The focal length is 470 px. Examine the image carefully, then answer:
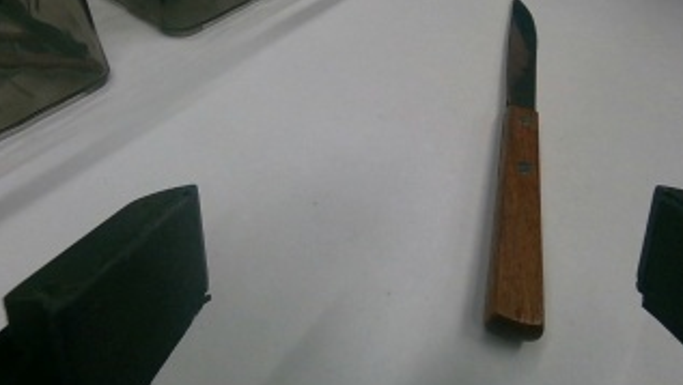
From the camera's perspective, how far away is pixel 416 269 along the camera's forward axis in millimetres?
146

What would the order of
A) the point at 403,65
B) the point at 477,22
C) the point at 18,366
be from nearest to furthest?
the point at 18,366 < the point at 403,65 < the point at 477,22

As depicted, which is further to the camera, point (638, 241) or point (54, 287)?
point (638, 241)

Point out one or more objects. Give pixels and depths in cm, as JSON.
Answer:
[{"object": "knife", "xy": [518, 190], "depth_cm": 15.5}]

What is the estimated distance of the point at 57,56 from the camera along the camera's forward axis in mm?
164

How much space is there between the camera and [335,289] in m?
0.140

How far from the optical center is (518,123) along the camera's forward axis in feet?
0.578

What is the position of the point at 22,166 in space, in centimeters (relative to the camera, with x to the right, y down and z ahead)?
(-10.4, -0.9, 15.9)

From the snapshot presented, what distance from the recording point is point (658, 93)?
0.215m

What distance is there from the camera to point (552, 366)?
0.129 m

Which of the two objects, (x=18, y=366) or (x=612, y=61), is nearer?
(x=18, y=366)

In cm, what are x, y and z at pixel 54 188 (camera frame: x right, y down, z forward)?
(-9.1, -0.2, 15.5)

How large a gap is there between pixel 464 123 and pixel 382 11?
0.086 m

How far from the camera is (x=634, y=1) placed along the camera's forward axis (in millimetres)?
272

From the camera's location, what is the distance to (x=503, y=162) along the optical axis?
166 mm

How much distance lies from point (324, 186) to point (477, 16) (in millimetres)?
146

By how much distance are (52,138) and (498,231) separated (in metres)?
0.155

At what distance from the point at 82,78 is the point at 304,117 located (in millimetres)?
82
